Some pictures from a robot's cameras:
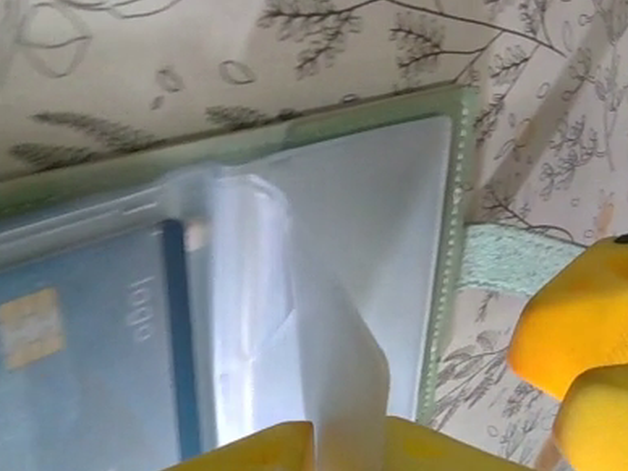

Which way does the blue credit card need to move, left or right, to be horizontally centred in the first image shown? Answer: right
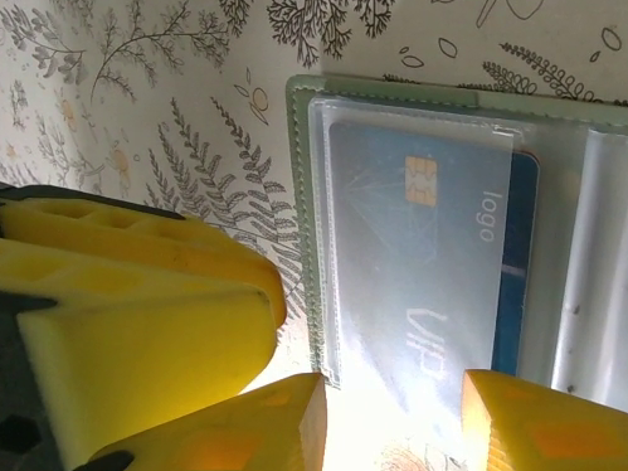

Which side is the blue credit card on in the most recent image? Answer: right
